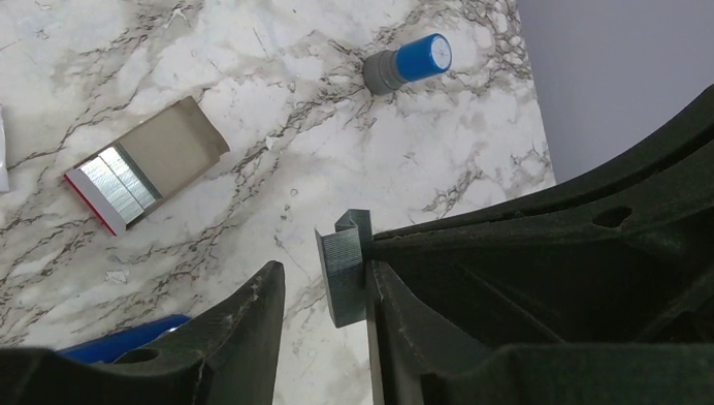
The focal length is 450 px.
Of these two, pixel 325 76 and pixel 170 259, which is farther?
pixel 325 76

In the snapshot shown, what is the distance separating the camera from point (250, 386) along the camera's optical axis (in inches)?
3.33

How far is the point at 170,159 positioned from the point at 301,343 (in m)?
0.149

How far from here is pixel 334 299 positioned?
0.147 m

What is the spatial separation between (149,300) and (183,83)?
124mm

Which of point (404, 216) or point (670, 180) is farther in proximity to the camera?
point (404, 216)

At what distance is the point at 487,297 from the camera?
14.0cm

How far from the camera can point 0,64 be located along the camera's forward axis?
0.201 metres

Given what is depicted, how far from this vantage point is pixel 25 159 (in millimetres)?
206

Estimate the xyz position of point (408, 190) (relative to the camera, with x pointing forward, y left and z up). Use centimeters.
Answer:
(38.4, -4.3, 1.0)

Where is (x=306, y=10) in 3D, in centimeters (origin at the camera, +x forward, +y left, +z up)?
(31.8, 3.6, 13.6)

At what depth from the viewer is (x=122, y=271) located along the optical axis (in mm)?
232

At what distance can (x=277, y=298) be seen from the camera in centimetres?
12.1

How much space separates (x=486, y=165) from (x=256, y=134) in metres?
0.266

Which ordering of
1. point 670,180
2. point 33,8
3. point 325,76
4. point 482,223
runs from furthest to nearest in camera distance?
point 325,76, point 33,8, point 482,223, point 670,180

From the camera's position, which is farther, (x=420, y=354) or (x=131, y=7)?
(x=131, y=7)

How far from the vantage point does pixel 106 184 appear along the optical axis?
0.225 m

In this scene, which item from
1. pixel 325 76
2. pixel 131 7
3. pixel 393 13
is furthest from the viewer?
pixel 393 13

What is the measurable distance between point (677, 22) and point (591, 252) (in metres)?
0.476

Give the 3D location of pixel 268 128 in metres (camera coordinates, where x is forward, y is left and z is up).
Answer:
(0.294, 0.058, 0.048)

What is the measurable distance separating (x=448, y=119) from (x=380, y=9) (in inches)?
4.64

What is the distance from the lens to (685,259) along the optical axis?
110 millimetres

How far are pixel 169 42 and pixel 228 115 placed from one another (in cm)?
5.1
